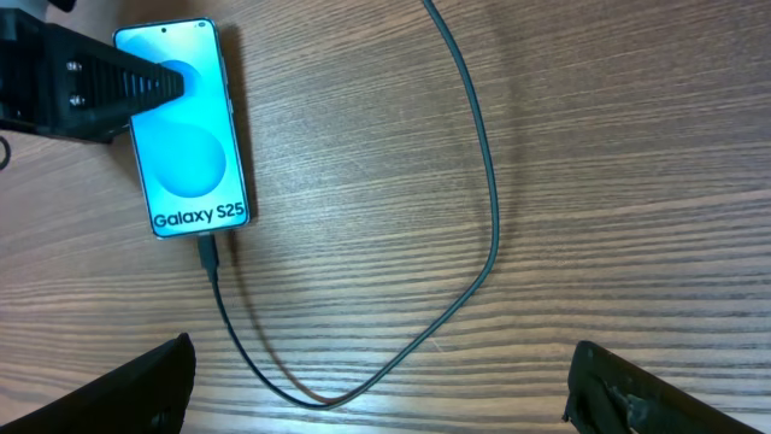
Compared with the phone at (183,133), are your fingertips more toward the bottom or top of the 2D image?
bottom

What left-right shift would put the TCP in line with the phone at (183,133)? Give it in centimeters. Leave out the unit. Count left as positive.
+14.1

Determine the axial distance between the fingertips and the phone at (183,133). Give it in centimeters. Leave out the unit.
20.0

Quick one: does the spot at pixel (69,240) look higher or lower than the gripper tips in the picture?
higher

